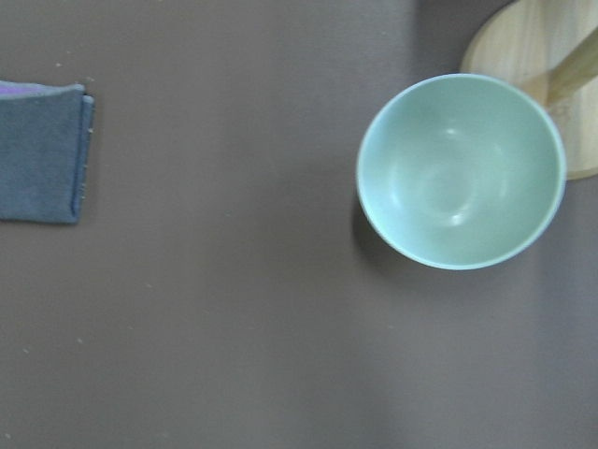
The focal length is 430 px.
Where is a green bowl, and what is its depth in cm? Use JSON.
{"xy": [462, 170], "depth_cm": 34.2}
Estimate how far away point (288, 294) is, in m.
0.36
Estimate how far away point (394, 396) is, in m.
0.34
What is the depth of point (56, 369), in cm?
38.4
